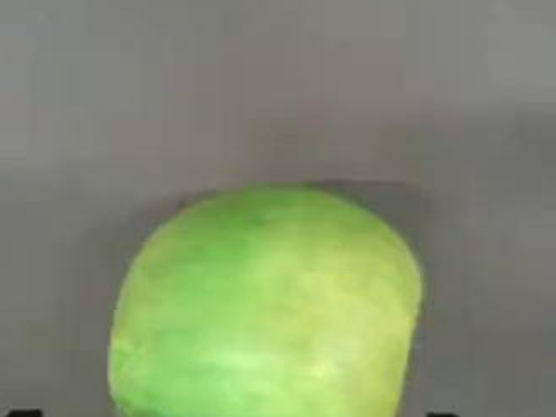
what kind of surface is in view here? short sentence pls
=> It's a plain, smooth-looking grey surface.
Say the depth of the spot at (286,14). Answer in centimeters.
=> Estimated at 19.2 cm.
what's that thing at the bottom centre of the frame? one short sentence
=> It's a rounded green and yellow object that looks like a piece of fruit.
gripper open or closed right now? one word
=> Open
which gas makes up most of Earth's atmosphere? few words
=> Nitrogen, about 78%
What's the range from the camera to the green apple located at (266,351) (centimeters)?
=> 13.5 cm, roughly.
